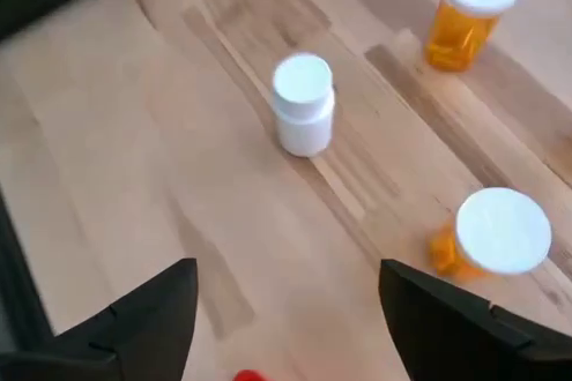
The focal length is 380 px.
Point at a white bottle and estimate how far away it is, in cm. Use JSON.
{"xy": [302, 79], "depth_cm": 22.7}
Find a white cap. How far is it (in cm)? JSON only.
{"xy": [502, 223], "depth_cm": 19.0}
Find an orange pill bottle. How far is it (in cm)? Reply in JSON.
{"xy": [466, 17], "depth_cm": 24.5}
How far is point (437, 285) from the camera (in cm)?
8.5
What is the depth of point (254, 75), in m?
0.317
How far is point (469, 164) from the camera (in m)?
0.268
